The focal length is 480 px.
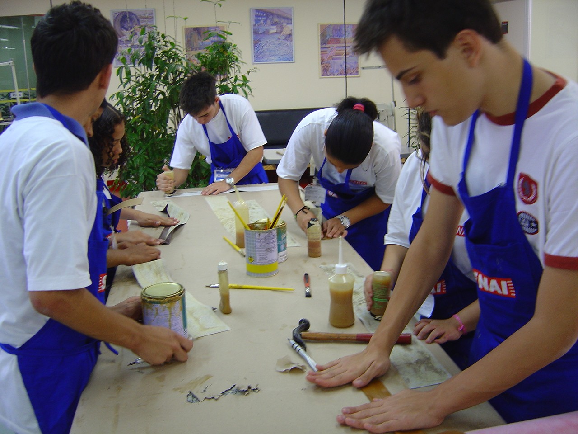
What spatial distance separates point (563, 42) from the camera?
4785mm

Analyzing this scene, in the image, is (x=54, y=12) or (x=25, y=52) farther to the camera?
(x=25, y=52)

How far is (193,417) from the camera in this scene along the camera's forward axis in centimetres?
101

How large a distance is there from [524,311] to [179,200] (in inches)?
92.0

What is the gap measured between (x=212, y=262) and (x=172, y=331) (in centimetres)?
69

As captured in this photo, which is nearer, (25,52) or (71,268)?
(71,268)

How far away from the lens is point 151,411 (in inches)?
40.6

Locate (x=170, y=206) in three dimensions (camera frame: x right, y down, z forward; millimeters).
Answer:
(-679, -58, 2738)

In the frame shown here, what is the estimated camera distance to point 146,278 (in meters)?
1.79

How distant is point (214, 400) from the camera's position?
106cm

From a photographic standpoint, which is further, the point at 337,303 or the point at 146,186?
the point at 146,186

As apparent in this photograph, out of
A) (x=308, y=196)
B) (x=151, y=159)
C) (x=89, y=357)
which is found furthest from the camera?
(x=151, y=159)

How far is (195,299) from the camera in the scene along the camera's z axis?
1584 millimetres

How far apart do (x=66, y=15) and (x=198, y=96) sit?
6.75ft

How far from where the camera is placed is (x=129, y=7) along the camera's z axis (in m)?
6.21

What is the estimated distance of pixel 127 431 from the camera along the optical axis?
971 millimetres

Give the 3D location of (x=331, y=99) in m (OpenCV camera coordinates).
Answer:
(0.61, -1.69, 6.91)

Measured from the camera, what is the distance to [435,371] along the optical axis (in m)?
1.16

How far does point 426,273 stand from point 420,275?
0.02 meters

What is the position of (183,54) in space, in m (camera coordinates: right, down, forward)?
(-1.34, -2.05, 6.06)

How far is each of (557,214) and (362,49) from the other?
0.50m

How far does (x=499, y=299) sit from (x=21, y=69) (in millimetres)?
6527

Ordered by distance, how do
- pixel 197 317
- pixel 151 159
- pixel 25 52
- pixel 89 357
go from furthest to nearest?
pixel 25 52 > pixel 151 159 > pixel 197 317 > pixel 89 357
